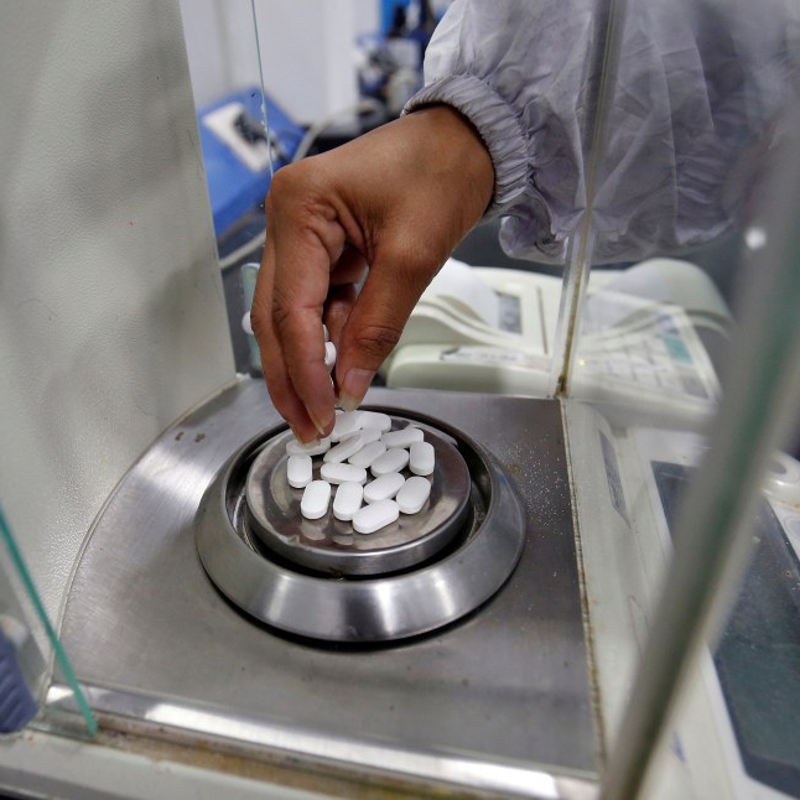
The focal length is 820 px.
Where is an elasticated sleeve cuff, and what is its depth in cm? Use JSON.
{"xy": [488, 129], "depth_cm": 37.9}
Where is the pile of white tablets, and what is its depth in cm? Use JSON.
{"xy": [363, 471], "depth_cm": 35.7}
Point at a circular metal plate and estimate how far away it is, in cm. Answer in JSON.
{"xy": [368, 593], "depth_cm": 30.6}
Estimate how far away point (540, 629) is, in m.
0.31
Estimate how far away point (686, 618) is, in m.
0.20
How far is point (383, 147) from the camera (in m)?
0.36
